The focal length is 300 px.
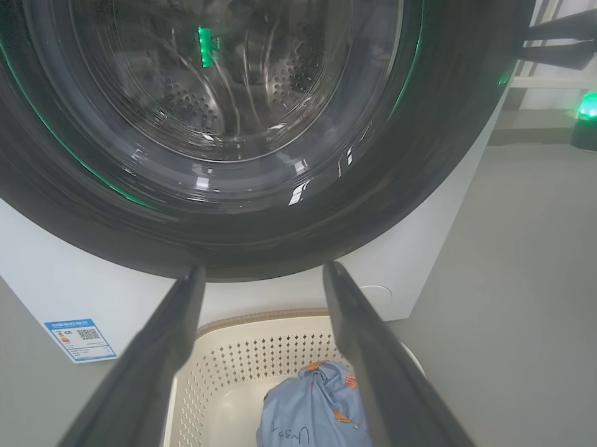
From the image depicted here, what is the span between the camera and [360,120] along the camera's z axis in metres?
0.32

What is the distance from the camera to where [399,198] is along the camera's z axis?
1.077 ft

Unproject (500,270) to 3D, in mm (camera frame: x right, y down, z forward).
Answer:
(455, 109, 713)

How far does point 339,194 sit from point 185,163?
6.65 inches

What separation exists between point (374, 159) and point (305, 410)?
0.950 feet

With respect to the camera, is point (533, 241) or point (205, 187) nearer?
point (205, 187)

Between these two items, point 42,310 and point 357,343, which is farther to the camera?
point 42,310

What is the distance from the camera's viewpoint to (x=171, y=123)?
12.36 inches

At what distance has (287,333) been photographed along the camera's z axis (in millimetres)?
434

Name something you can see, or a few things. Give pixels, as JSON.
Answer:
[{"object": "glass window", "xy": [222, 94]}]

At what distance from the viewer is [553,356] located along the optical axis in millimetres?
542

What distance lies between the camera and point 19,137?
0.23 meters

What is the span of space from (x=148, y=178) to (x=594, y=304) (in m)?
0.86

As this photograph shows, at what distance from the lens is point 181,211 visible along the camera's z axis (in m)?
0.31

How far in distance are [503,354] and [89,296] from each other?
667mm

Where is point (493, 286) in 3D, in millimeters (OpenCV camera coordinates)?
(415, 136, 673)

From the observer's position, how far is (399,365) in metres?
0.07

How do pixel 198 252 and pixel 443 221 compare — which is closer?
pixel 198 252
